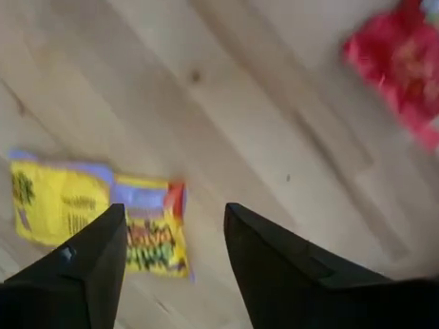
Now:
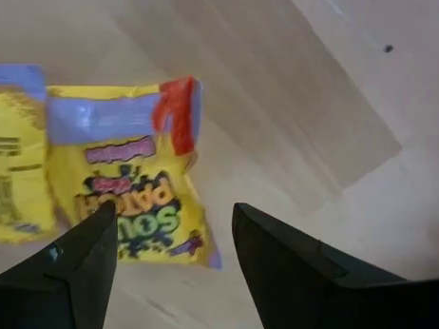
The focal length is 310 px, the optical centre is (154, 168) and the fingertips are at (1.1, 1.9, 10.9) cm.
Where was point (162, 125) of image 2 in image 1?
[167, 204]
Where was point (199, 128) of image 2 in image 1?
[186, 207]
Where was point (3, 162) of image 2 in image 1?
[85, 211]
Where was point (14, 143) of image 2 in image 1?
[93, 203]
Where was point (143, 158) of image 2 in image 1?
[157, 219]
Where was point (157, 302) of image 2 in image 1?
[160, 300]
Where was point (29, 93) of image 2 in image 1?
[104, 180]
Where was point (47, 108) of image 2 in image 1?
[111, 188]
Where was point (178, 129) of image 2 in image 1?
[175, 207]
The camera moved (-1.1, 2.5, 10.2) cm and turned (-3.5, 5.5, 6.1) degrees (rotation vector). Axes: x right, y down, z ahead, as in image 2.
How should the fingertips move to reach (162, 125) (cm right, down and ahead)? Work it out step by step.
Match in image 1: (167, 204)
Lens distortion: small
Corrected for the turn = (167, 204) rotated by (3.5, -5.5, -6.1) degrees = (140, 185)
Parallax in y = 185 - 125 = 60 px
Pixels from centre = 185 - 168 = 17 px
Depth = (focal length · move down - pixels from centre · move ahead) / parallax = (310 · 2.5 - 17 · 10.2) / 60 = (775 - 173.4) / 60 = 601.6 / 60 = 10.0 cm
Right of the camera = (x - centre x) · depth / focal length = (162 - 154) · 10.0 / 310 = 0.3 cm
Down from the camera = (y - centre y) · depth / focal length = (125 - 168) · 10.0 / 310 = -1.4 cm
Offset = (right, down, depth) - fingertips = (0.3, -1.4, 10.0) - (1.1, 1.9, 10.9) = (-0.8, -3.3, -0.9) cm
Between the fingers? no
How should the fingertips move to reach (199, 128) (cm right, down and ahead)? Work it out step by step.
Match in image 1: (186, 207)
Lens distortion: small
Corrected for the turn = (186, 207) rotated by (3.5, -5.5, -6.1) degrees = (159, 186)
Parallax in y = 186 - 128 = 58 px
Pixels from centre = 186 - 168 = 18 px
Depth = (focal length · move down - pixels from centre · move ahead) / parallax = (310 · 2.5 - 18 · 10.2) / 58 = (775 - 183.6) / 58 = 591.4 / 58 = 10.2 cm
Right of the camera = (x - centre x) · depth / focal length = (199 - 154) · 10.2 / 310 = 1.5 cm
Down from the camera = (y - centre y) · depth / focal length = (128 - 168) · 10.2 / 310 = -1.3 cm
Offset = (right, down, depth) - fingertips = (1.5, -1.3, 10.2) - (1.1, 1.9, 10.9) = (0.4, -3.2, -0.7) cm
Between the fingers? no
